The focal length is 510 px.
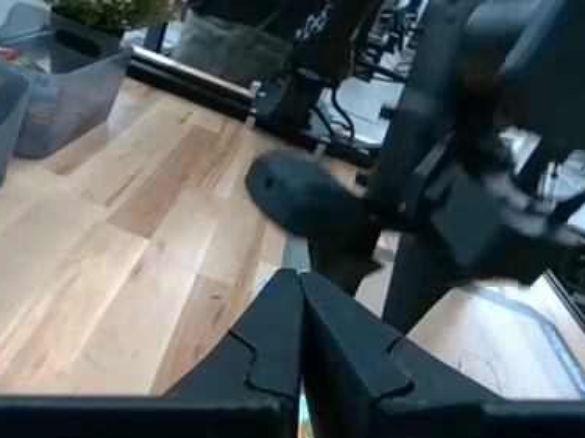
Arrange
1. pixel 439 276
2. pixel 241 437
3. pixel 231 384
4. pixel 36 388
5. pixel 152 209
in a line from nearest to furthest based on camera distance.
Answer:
pixel 241 437 → pixel 231 384 → pixel 36 388 → pixel 439 276 → pixel 152 209

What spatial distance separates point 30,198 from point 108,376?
0.596 feet

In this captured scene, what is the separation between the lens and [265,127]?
2.421ft

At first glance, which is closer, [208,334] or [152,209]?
[208,334]

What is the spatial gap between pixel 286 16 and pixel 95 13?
0.47m

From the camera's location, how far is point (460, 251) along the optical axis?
253 millimetres

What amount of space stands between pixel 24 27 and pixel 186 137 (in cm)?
21.6

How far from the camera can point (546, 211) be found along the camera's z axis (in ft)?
0.84

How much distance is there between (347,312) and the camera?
3.28 inches

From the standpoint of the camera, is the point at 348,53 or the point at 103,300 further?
the point at 348,53

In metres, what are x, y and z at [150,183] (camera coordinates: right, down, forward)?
(-0.136, -0.034, 0.474)

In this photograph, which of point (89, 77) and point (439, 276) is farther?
point (89, 77)

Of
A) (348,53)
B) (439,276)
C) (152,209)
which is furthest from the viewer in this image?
(348,53)

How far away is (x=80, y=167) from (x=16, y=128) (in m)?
0.09

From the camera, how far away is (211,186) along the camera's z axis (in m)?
0.52

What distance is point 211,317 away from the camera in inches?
13.61

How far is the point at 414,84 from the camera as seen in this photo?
27.9 cm

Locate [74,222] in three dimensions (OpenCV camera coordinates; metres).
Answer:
(-0.168, 0.002, 0.377)

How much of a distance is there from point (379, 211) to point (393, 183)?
1.7cm

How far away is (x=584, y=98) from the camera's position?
204 mm

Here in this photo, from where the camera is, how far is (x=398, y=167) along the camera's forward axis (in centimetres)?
28.2

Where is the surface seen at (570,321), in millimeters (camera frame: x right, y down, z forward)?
(303, 112, 572)

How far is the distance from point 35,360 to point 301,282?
22.4 cm
